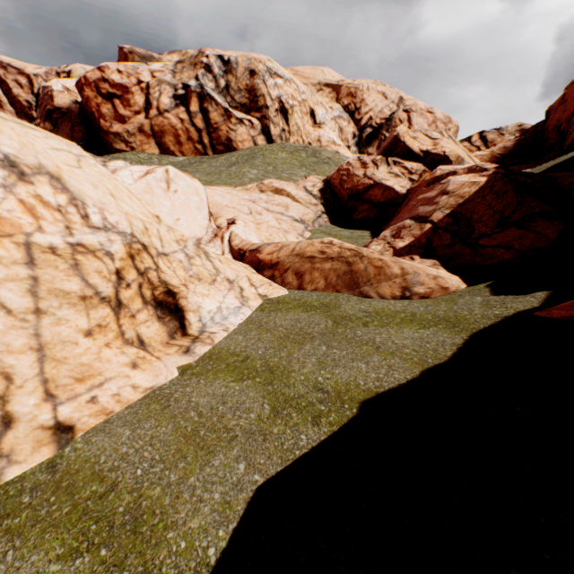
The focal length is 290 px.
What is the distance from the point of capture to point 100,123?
39.6m

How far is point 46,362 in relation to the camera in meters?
4.67

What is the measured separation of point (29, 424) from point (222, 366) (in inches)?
122

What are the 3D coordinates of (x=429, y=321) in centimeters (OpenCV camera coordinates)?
(338, 82, 683)

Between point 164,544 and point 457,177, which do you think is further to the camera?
point 457,177

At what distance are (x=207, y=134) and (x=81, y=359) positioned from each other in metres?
42.0

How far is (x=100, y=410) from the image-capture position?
502 cm

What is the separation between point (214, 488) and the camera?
3711 millimetres

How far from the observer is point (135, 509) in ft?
11.5

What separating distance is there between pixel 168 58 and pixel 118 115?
27.0 metres

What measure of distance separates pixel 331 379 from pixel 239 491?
245cm

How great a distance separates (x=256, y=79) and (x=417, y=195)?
124ft

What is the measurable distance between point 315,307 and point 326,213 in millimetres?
12576

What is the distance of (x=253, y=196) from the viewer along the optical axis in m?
18.8

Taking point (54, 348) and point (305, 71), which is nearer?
point (54, 348)

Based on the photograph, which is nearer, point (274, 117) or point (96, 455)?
point (96, 455)

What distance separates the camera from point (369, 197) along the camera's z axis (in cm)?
1797

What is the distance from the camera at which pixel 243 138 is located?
134ft

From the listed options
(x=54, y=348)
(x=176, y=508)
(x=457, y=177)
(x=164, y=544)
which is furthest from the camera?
(x=457, y=177)

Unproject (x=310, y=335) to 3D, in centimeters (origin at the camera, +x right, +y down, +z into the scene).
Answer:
(57, 117, 688)

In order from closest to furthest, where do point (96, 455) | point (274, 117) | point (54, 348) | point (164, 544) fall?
point (164, 544) < point (96, 455) < point (54, 348) < point (274, 117)

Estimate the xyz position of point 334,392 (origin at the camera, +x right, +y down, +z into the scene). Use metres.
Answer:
(0.86, 1.89, 5.14)

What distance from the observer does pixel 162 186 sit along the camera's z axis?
11.3 meters
